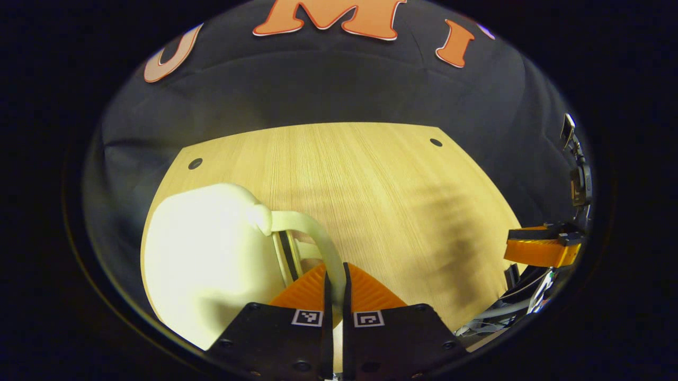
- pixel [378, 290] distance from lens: 9.9 centimeters
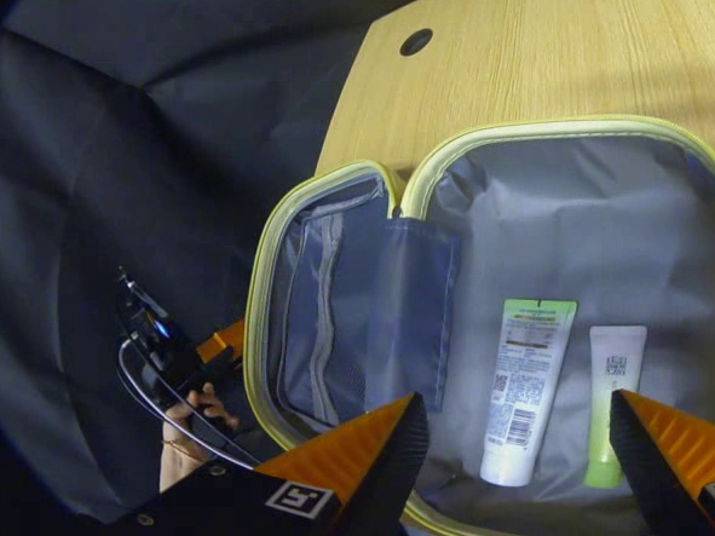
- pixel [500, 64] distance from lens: 34.0 centimeters
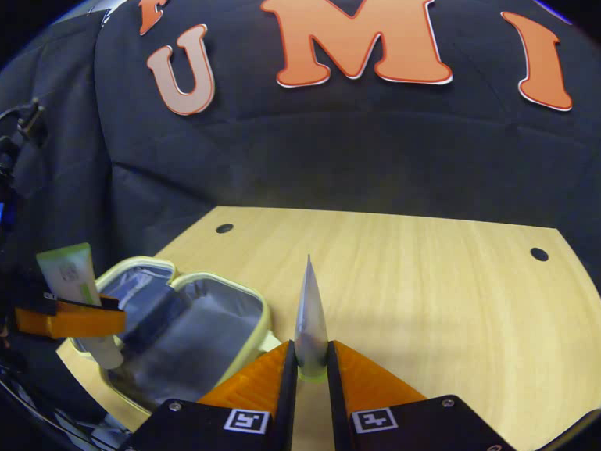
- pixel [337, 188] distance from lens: 65.5 centimeters
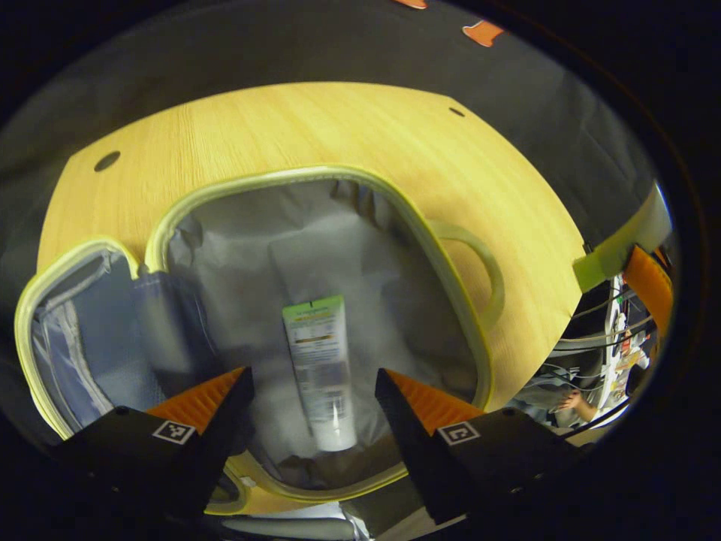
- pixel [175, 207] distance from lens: 14.6 centimeters
